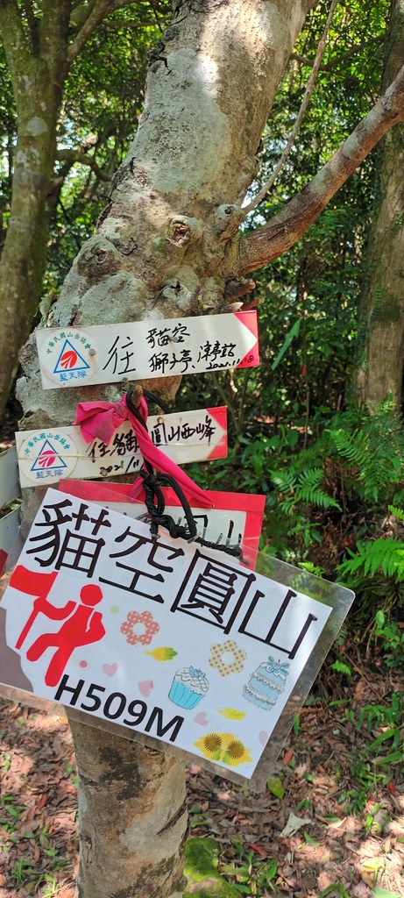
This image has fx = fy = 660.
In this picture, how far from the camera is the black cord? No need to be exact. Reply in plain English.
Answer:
666 mm or so.
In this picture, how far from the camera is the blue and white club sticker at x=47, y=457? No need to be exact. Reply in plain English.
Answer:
669 mm or so.
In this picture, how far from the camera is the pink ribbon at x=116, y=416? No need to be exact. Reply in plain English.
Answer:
651 mm or so.
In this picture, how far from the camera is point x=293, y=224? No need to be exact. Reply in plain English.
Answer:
819 mm or so.
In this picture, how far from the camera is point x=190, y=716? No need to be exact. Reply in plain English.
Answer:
671 mm or so.
